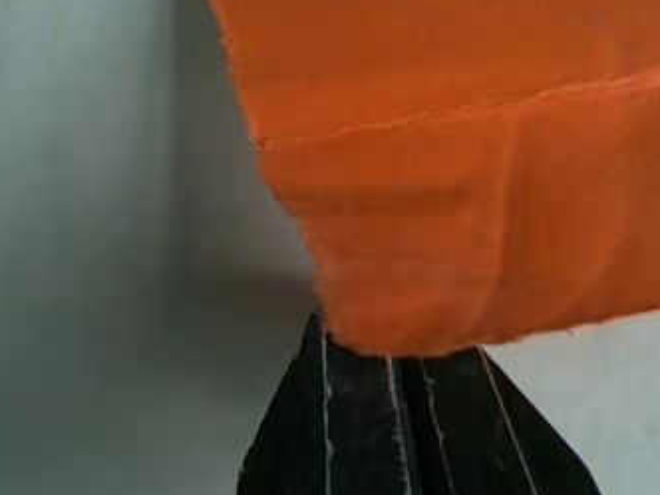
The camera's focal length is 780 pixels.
Prompt: Please tell me whether the spot at x=277, y=30 or the spot at x=460, y=323 is farther from the camera.
Response: The spot at x=277, y=30.

Prompt: What's the additional depth of the spot at x=396, y=32 compared with the spot at x=364, y=327?
Response: Approximately 2.6 cm.

Prompt: Looking at this photo, what's the depth of the spot at x=599, y=108?
Response: Approximately 9.9 cm.

Prompt: Please compute the straight-line distance between the spot at x=112, y=50 and the spot at x=460, y=323.
Response: Approximately 6.7 cm.

Prompt: Check the photo: how much farther is the spot at x=112, y=50 than the spot at x=323, y=442?
Response: Approximately 4.9 cm.

Prompt: If you measured straight from the spot at x=364, y=327 to the spot at x=277, y=30 with a ruler, what would you get?
Response: Approximately 5.1 cm.

